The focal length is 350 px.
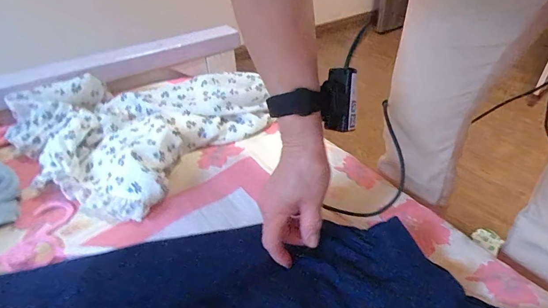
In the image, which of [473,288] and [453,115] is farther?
[453,115]

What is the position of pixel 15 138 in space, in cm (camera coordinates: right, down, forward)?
(-39.7, -2.3, 57.6)

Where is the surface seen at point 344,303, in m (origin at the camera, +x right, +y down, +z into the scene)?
(0.075, 0.159, 0.362)

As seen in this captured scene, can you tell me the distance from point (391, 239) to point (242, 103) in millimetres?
348

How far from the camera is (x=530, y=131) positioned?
3.658 ft

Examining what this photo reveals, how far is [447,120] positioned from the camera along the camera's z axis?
0.447 metres

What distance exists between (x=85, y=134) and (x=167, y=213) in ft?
0.647

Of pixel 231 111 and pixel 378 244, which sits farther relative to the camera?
pixel 231 111

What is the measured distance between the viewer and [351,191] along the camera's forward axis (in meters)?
0.509

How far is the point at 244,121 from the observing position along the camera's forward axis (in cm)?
61.1

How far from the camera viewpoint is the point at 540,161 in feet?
3.518

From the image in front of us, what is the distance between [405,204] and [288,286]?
0.210 metres

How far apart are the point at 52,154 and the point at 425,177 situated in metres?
0.536

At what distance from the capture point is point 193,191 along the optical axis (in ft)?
1.660

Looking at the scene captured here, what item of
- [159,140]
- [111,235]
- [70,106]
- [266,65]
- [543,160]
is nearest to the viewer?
[266,65]

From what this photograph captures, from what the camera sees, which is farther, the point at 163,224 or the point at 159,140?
the point at 159,140

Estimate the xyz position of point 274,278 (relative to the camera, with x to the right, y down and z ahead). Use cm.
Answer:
(0.1, 13.8, 38.2)

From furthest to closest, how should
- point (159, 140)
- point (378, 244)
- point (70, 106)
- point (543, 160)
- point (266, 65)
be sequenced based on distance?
point (543, 160) → point (70, 106) → point (159, 140) → point (378, 244) → point (266, 65)

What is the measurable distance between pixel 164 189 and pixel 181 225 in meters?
0.060

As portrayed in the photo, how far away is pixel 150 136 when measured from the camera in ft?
1.688

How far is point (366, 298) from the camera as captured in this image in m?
0.359

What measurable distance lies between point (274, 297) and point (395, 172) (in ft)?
0.909

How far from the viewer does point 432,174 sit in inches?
19.44
